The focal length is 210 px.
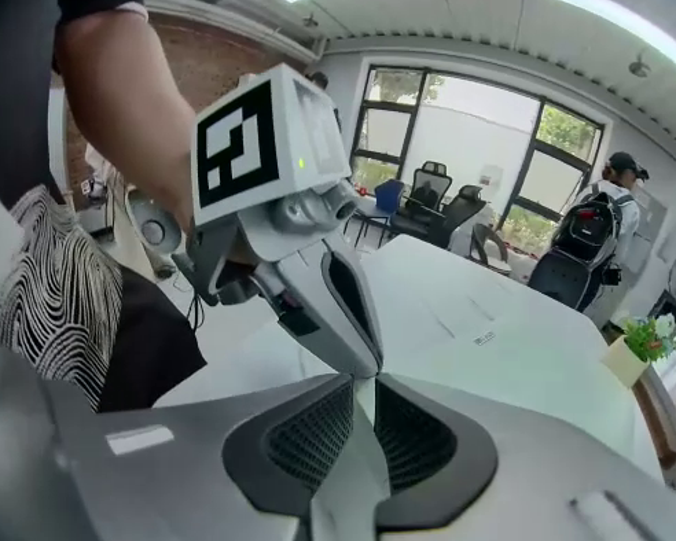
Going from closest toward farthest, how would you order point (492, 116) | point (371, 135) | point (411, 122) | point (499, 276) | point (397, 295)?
point (397, 295), point (499, 276), point (492, 116), point (411, 122), point (371, 135)

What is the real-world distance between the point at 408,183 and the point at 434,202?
0.691 meters

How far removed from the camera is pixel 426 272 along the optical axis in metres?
0.440

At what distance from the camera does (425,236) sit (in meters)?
1.811

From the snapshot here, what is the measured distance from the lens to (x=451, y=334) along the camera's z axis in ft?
0.920

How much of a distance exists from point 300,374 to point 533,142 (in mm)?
3470

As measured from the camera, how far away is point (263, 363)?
20.3 cm

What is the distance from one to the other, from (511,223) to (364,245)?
2142mm

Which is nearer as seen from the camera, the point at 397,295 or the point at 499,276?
the point at 397,295

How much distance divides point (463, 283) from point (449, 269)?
0.062m

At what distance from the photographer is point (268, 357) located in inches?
8.28

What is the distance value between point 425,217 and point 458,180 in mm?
1095

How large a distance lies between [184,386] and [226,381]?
4.0 centimetres

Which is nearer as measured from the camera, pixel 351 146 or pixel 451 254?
pixel 451 254

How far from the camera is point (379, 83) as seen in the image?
2590mm

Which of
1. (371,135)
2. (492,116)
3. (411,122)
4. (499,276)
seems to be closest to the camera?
(499,276)

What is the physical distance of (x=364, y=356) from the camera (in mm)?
145

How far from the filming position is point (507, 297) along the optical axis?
405 mm

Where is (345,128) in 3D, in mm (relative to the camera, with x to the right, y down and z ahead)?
(71, -2325, 3025)

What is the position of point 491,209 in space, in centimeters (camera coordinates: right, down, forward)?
(177.9, -73.7, 199.5)

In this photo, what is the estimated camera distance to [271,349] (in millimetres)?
219

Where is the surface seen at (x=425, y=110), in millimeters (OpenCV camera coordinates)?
(1196, -2348, 2408)

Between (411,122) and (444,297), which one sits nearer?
(444,297)
